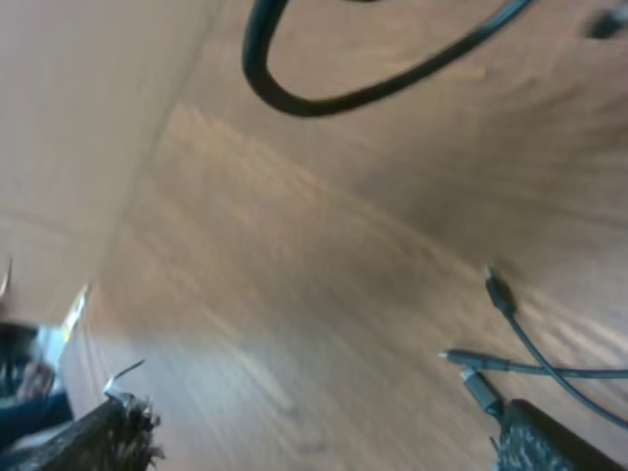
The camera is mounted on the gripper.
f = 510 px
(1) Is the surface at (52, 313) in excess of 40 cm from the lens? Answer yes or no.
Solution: Yes.
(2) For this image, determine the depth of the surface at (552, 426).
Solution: 7.9 cm.
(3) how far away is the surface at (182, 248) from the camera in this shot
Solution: 58.6 cm.
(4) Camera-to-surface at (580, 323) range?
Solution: 25.9 cm.
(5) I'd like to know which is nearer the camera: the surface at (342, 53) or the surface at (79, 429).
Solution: The surface at (79, 429).
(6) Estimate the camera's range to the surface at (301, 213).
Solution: 45.0 cm.
